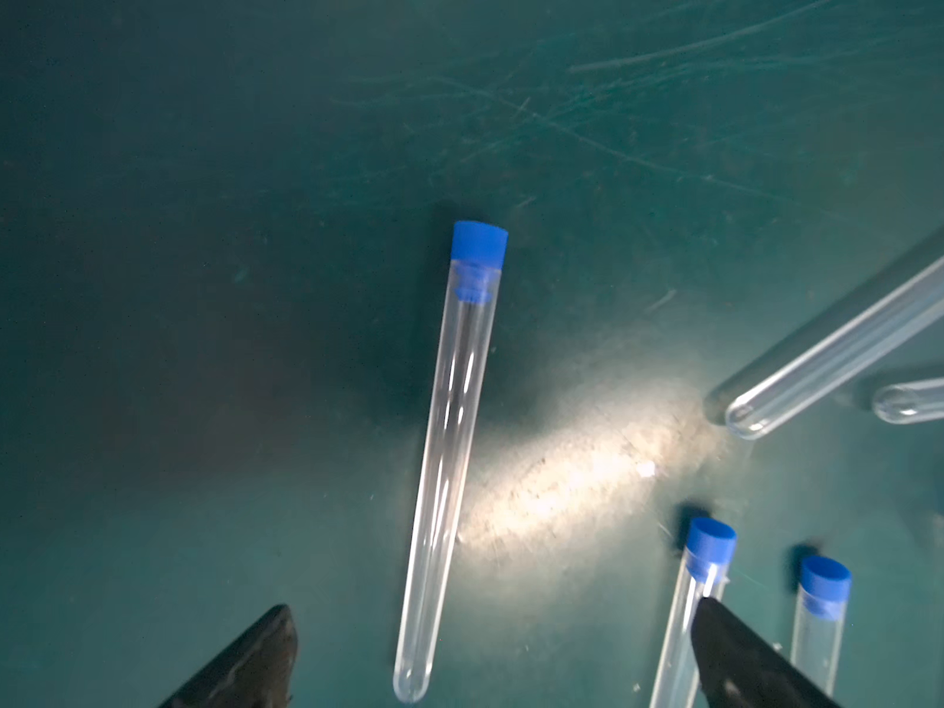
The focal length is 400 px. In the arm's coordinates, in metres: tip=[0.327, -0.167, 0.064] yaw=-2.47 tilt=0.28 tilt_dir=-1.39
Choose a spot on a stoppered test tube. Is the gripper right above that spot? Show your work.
Stoppered test tube: pixel (930, 402)
Where the gripper would land: (476, 489)
Offset right in the picture ≈ 0.182 m
Offset up in the picture ≈ 0.024 m
Picture right, in the arm's axes = (cos(yaw), sin(yaw)) = (cos(-2.47), sin(-2.47)) = (-0.783, -0.622)
Picture up, in the arm's axes = (-sin(yaw), cos(yaw)) = (0.622, -0.783)
Move = offset right * picture right + offset up * picture up = 0.182 * (-0.783, -0.622) + 0.024 * (0.622, -0.783) = (-0.128, -0.132) m
Target = tip + move = (0.327, -0.167) + (-0.128, -0.132) = (0.199, -0.299) m
Length of the move = sqrt((-0.128)^2 + (-0.132)^2) = 0.184 m
Lined up (within 0.02 m)? 0.184 >= 0.02, so no
